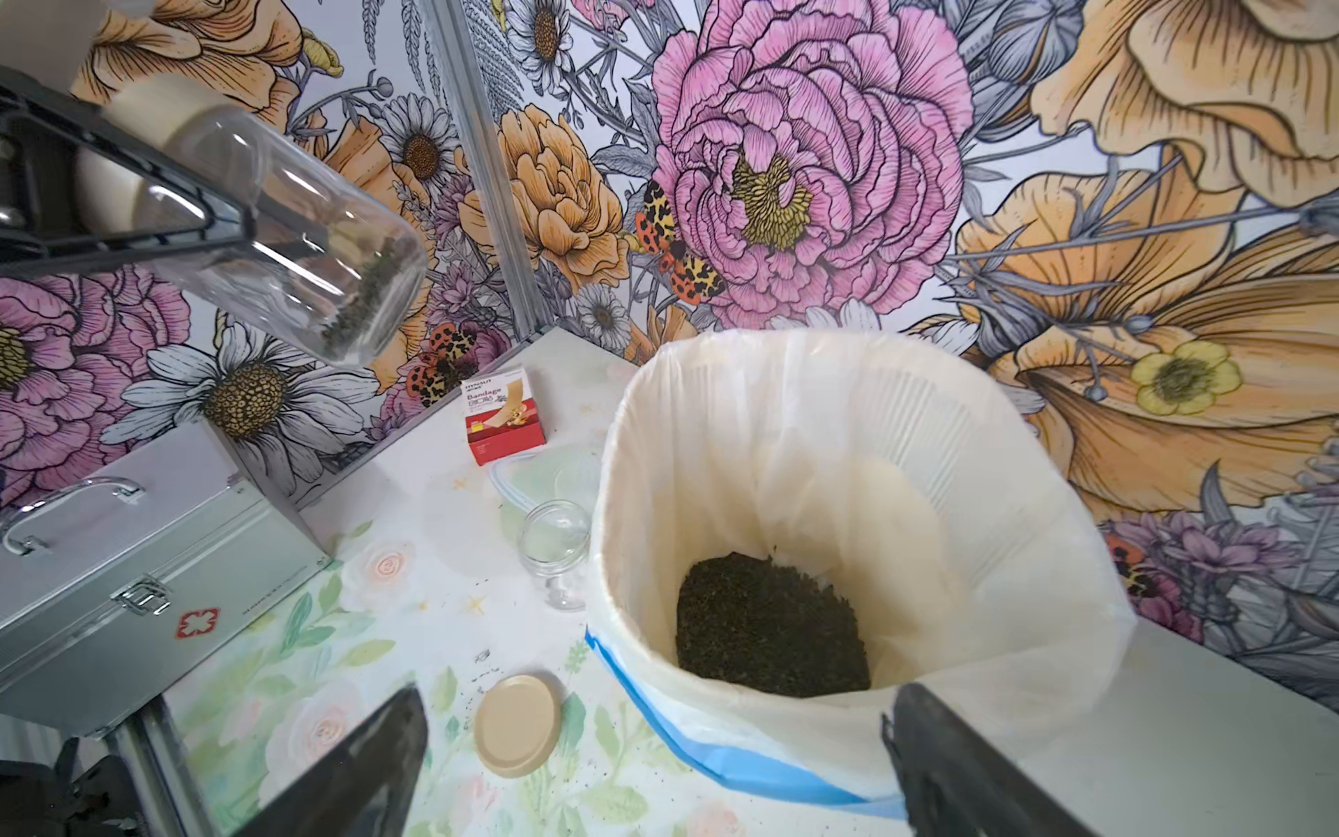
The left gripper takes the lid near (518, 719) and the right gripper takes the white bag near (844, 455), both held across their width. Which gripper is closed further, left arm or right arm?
Left arm.
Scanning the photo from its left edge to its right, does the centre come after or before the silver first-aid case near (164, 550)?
After.
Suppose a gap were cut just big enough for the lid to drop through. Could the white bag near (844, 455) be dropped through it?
No.
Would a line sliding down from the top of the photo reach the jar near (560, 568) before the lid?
Yes.
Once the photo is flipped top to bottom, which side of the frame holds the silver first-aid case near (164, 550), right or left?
Left.
